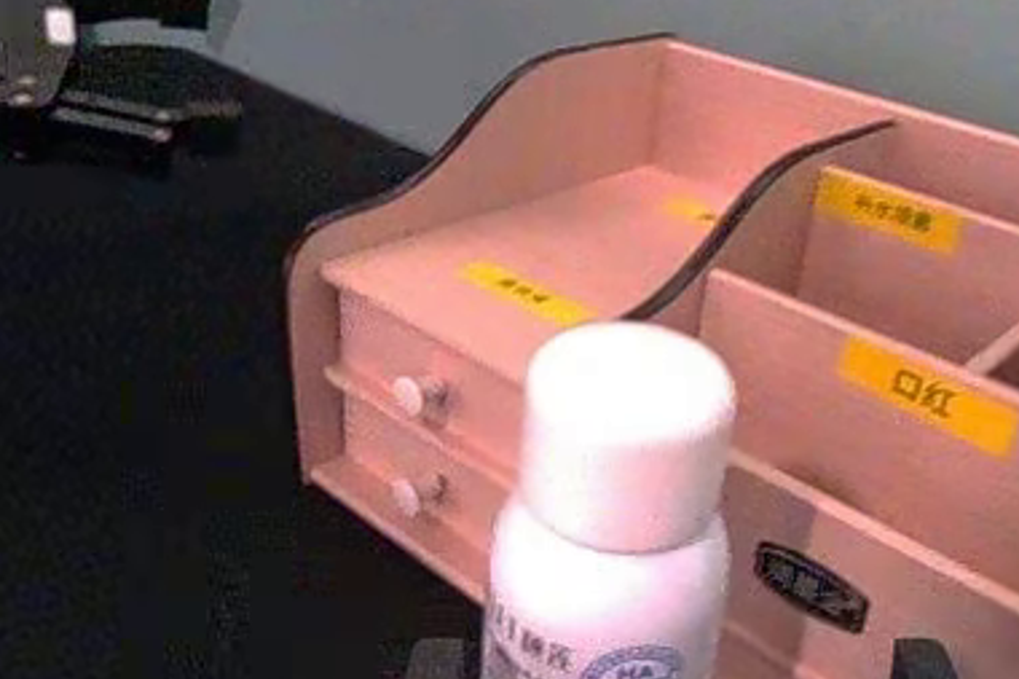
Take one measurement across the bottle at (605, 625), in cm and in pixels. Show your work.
True span ≈ 4.1 cm
Opposite edges: (487, 616), (716, 635)
Span in the image = √((716 − 487)² + (635 − 616)²) = 230 px
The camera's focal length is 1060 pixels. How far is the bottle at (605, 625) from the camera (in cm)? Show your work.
Distance from the camera = focal length × true span ÷ span in the image = 1060 × 4.1 ÷ 230 = 18.9 cm
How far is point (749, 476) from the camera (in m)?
0.251
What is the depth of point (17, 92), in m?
0.338
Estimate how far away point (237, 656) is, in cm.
30.1
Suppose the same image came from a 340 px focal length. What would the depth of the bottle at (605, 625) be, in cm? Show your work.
Distance from the camera = focal length × true span ÷ span in the image = 340 × 4.1 ÷ 230 = 6.1 cm
